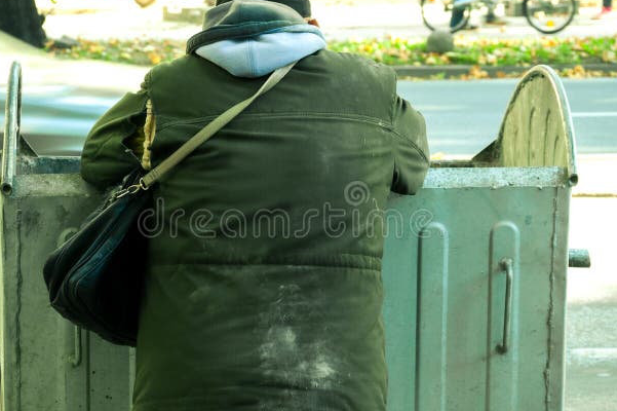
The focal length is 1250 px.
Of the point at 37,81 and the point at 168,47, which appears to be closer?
the point at 37,81

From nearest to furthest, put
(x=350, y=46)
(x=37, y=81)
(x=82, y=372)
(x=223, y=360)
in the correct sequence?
(x=223, y=360) → (x=82, y=372) → (x=37, y=81) → (x=350, y=46)

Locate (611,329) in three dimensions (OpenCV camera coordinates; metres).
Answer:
(1.55, 0.63, 6.43)

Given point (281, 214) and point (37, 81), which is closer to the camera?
point (281, 214)

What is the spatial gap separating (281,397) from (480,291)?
2.89 ft

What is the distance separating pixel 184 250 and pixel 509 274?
0.99 metres

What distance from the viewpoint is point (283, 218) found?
8.66ft

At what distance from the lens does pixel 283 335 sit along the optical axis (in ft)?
8.69

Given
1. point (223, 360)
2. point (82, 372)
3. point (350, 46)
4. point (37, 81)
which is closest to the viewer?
point (223, 360)

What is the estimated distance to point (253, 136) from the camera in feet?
8.73

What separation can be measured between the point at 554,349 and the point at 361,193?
896 millimetres

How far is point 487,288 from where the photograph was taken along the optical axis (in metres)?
3.31

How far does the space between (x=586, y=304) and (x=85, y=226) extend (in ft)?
15.0

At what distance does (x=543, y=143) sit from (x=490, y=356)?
0.69 meters

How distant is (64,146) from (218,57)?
3.78 metres

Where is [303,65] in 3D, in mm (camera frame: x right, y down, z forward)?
(-11, -306, 2737)

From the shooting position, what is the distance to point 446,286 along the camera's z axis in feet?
10.9

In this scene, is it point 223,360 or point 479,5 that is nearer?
point 223,360

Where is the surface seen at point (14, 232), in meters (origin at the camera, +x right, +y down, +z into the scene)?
(-0.75, 0.07, 3.18)

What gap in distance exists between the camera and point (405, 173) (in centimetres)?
291

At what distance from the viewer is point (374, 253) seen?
2754 millimetres

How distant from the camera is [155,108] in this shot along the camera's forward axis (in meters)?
2.76

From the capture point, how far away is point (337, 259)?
267cm
